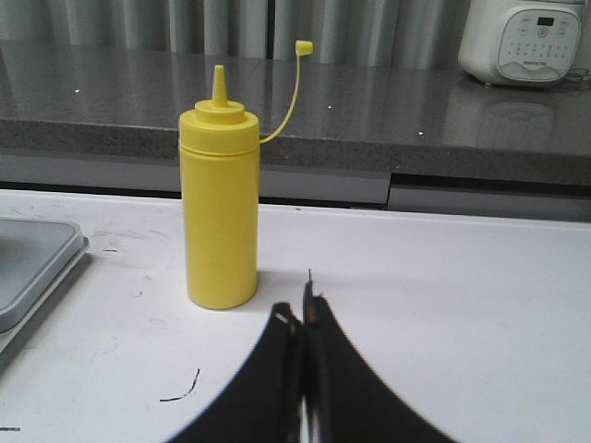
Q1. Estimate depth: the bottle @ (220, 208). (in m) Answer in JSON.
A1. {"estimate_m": 0.349}

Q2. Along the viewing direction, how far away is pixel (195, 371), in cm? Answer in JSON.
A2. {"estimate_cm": 33.6}

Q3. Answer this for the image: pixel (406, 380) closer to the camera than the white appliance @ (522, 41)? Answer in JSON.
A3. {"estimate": true}

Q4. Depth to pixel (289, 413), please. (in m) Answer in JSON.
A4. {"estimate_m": 0.069}

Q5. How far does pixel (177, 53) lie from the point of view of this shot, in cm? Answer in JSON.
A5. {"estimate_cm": 108.5}

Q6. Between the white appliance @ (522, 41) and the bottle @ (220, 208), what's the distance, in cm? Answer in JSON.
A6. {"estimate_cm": 77.6}

